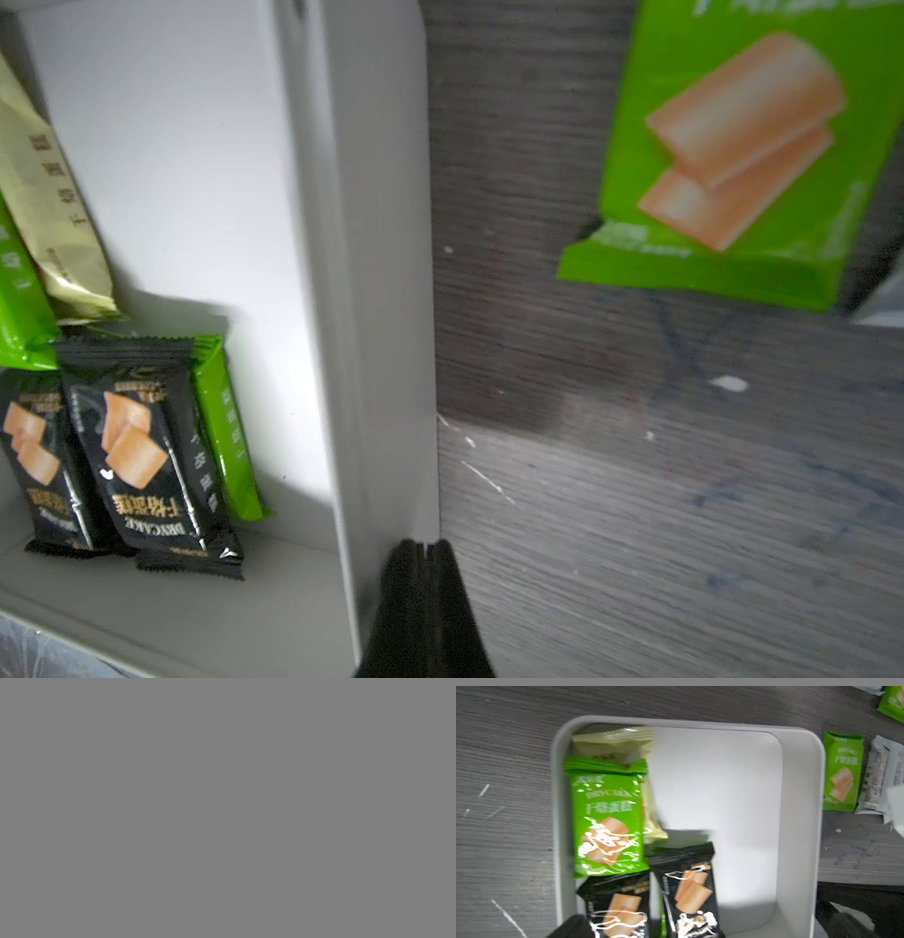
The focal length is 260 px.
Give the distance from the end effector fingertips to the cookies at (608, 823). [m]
0.099 meters
